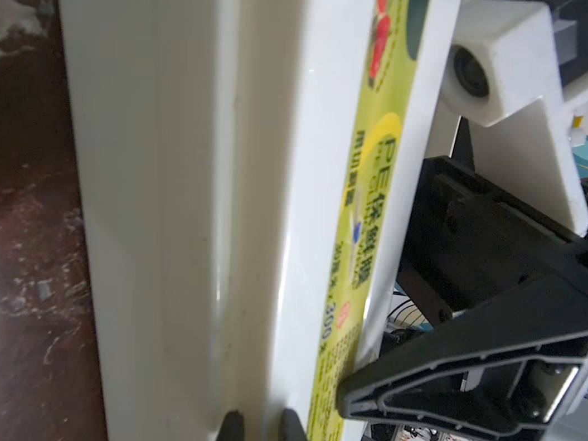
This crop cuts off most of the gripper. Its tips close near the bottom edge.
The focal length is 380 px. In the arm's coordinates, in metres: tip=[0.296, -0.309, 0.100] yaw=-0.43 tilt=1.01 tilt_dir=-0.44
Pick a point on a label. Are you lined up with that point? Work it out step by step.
Label: at (399, 10)
Spot straight below the gripper: (65, 305)
Offset right in the image ≈ 0.033 m
Offset up in the image ≈ 0.088 m
Image right, in the arm's axes = (cos(yaw), sin(yaw)) = (cos(-0.43), sin(-0.43)) = (0.909, -0.417)
Image up, in the arm's axes = (-sin(yaw), cos(yaw)) = (0.417, 0.909)
Move = offset right * image right + offset up * image up = 0.033 * (0.909, -0.417) + 0.088 * (0.417, 0.909) = (0.067, 0.066) m
Target = tip + move = (0.296, -0.309) + (0.067, 0.066) = (0.363, -0.243) m
Distance to move = sqrt(0.067^2 + 0.066^2) = 0.094 m
Lined up (within 0.02 m)? 0.094 >= 0.02, so no
